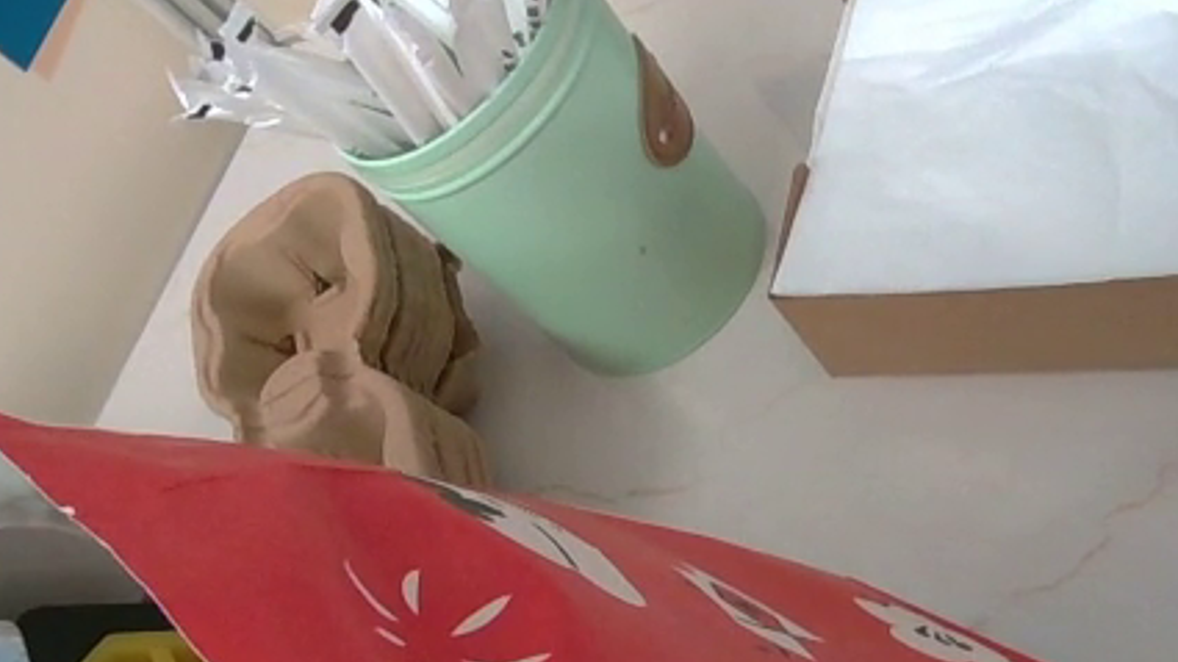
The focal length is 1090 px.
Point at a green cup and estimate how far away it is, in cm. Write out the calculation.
Pixel: (586, 192)
Edges: (495, 281), (679, 97)
Apparent size = sqrt((679 - 495)^2 + (281 - 97)^2) = 260 px
Real size ≈ 9.6 cm
Depth = focal length * real size / apparent size = 1090 * 9.6 / 260 = 40.2 cm
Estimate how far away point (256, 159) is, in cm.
77.8
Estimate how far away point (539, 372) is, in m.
0.507
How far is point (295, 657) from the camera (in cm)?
8.7
